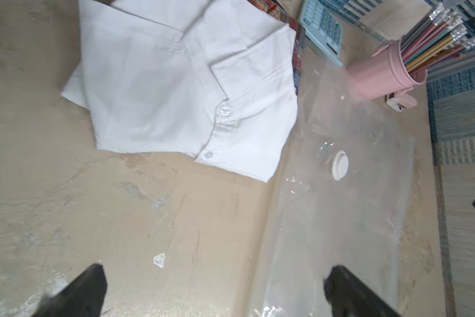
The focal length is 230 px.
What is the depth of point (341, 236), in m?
0.444
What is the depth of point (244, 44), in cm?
29.9
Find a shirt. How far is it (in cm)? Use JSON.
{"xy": [180, 91], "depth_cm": 28.7}
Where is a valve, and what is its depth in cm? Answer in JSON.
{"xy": [339, 164], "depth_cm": 47.2}
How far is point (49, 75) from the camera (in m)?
0.279
